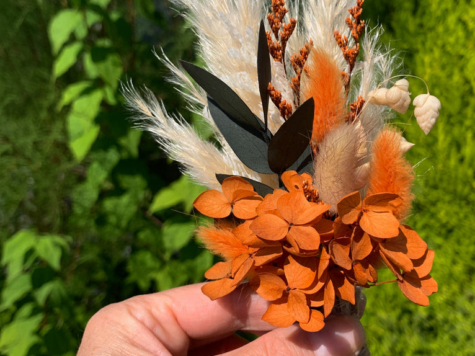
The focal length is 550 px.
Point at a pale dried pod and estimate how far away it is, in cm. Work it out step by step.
Position in the image: (426, 111)
Endpoints: (426, 92), (426, 134)
Size in pixels = 134 − 92 = 42 px
True size ≈ 1.4 cm
Depth = focal length × true size ÷ size in pixels = 550 × 1.4 ÷ 42 = 18.3 cm
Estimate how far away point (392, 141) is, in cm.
17.9
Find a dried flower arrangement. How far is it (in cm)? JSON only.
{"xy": [303, 139], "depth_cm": 17.1}
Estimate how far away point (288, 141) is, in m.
0.169
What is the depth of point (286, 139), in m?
0.169
